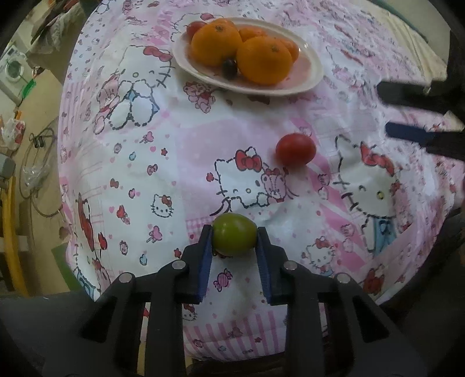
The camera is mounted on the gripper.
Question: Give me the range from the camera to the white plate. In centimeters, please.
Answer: ~18.7 centimetres

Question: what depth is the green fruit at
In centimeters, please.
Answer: ~10.8 centimetres

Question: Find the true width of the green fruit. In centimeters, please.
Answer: ~2.8 centimetres

